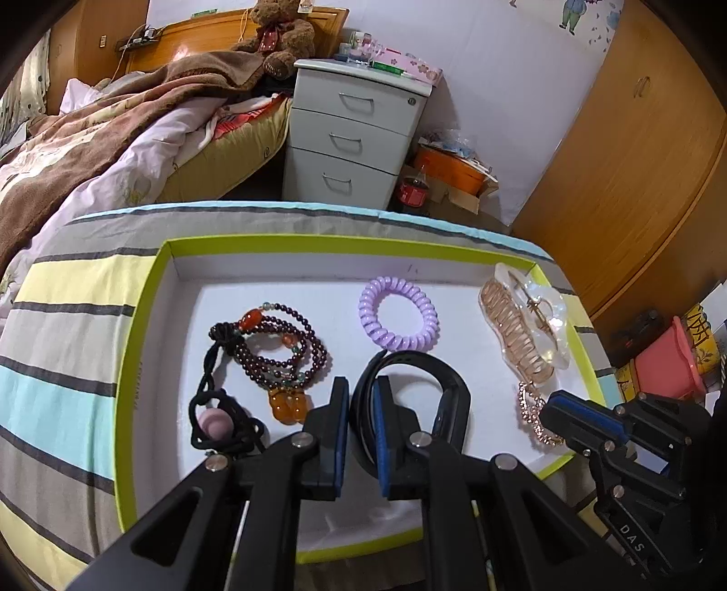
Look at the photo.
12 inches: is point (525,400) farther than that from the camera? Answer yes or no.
No.
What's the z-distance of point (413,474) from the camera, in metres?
0.067 metres or so.
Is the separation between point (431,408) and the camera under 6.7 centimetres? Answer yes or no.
No.
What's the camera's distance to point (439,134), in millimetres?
Somewhere near 980 millimetres.
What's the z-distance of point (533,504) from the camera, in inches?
The camera is 1.9 inches from point (533,504).
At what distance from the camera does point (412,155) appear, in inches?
About 37.7 inches from the camera.
